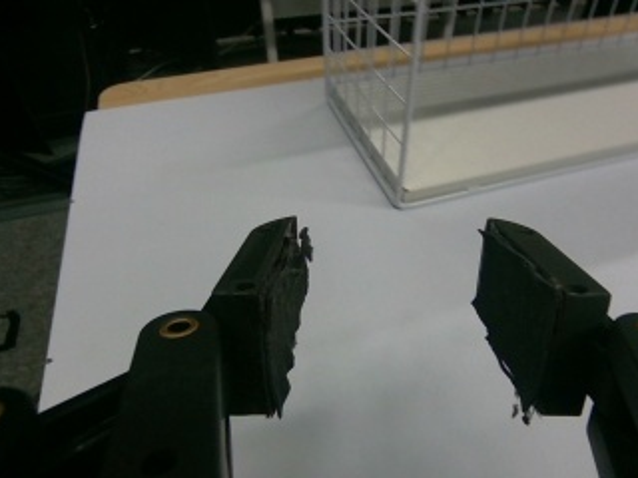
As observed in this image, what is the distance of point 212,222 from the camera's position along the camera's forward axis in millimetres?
291

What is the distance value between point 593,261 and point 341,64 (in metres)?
0.27

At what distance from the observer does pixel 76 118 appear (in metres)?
1.52

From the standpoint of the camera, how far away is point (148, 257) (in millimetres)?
270

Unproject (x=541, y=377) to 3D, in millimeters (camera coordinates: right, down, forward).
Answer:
(41, 26, 77)

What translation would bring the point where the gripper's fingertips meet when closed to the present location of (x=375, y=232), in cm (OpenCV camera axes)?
(1.8, -0.7, 16.5)

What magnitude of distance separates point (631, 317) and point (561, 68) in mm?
416

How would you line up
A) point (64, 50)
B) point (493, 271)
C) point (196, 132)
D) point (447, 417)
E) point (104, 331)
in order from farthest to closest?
point (64, 50) → point (196, 132) → point (104, 331) → point (447, 417) → point (493, 271)

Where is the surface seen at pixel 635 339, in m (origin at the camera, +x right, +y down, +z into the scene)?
(0.049, 0.016, 0.063)

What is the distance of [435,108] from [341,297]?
0.20 m

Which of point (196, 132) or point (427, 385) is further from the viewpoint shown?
point (196, 132)

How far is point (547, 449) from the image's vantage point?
17.7 centimetres

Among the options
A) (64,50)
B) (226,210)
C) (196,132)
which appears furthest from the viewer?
(64,50)

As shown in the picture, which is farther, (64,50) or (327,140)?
(64,50)

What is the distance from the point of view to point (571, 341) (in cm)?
7.3

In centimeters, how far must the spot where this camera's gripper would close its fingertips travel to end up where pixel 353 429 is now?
11.4

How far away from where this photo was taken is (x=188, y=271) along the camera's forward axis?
261 millimetres

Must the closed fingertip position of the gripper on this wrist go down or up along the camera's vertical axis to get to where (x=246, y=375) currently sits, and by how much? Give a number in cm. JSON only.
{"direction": "down", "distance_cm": 2.3}

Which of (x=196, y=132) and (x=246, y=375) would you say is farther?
(x=196, y=132)

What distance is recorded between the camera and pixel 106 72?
152.6 centimetres

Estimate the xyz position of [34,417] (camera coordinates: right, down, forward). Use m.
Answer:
(-0.038, 0.024, 0.060)

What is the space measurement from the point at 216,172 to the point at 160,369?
0.919 ft

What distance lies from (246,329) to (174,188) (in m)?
0.26

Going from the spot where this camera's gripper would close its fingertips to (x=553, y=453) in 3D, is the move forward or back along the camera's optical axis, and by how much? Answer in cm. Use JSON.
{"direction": "forward", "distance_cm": 6.5}

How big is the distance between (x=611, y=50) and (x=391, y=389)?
43.6 centimetres

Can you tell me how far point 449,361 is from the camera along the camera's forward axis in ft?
0.69

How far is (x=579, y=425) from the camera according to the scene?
183 millimetres
